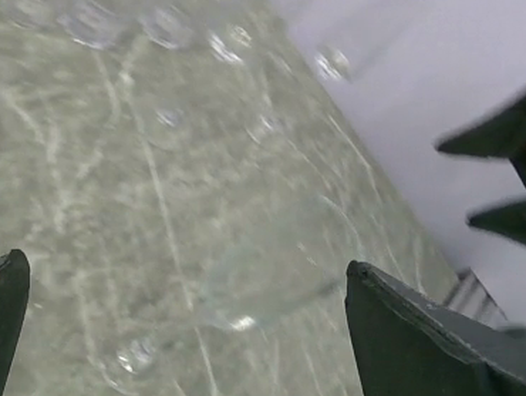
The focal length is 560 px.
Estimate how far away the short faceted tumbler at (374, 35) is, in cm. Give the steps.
Physical span ≈ 7.7 cm
Edges: (354, 12), (387, 51)
Apparent span = √((387 − 354)² + (51 − 12)²) = 51 px
Distance = focal length × physical span ÷ apparent span = 560 × 7.7 ÷ 51 = 84.5 cm
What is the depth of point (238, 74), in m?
0.736
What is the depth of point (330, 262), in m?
0.655
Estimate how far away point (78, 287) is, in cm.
44.8
